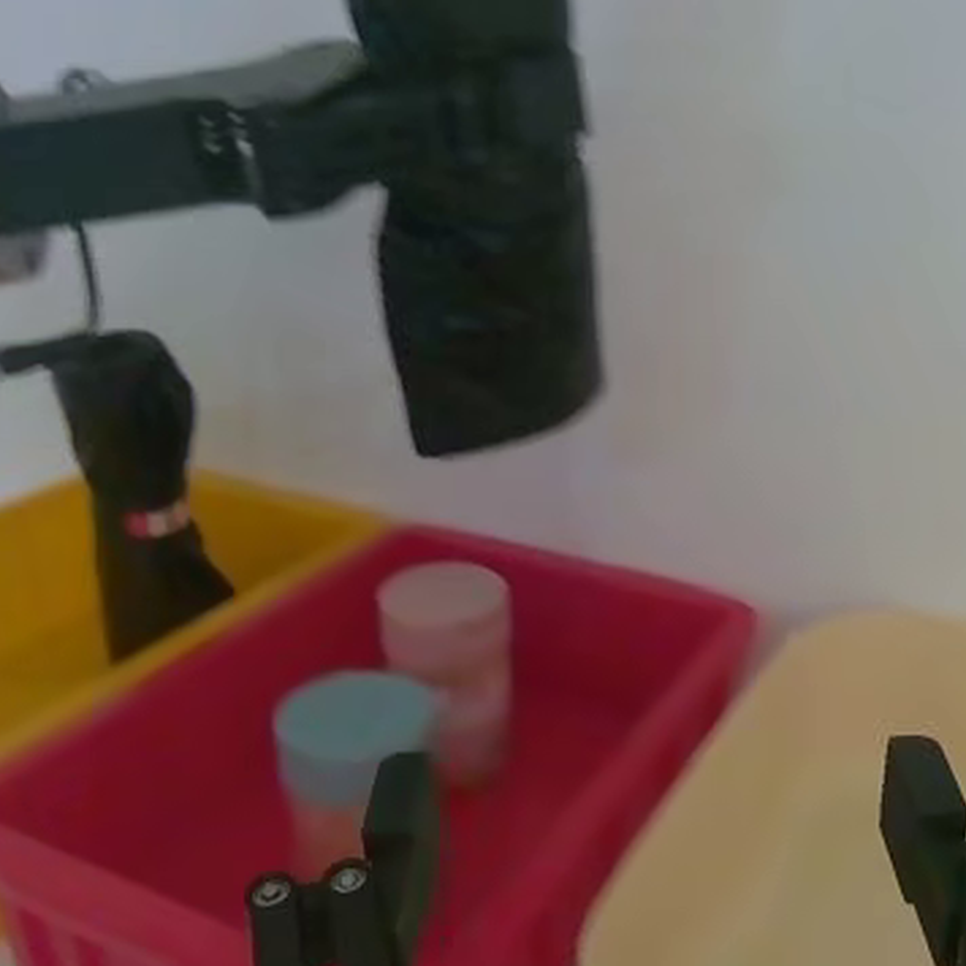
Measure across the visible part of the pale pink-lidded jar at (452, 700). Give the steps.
Physical span ~ 8.6 cm
Edge pixels: (440, 566), (460, 784)
Span in pixels = sqrt((460 - 440)**2 + (784 - 566)**2) = 219 px
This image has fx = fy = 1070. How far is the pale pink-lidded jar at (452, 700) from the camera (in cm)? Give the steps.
Distance from the camera = focal length * physical span / span in pixels = 1070 * 8.6 / 219 = 42.0 cm
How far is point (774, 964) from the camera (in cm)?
35.5
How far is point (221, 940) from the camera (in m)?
0.269
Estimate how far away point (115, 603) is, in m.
0.457
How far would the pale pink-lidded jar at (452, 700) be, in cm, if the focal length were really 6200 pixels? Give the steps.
Distance from the camera = focal length * physical span / span in pixels = 6200 * 8.6 / 219 = 243.5 cm
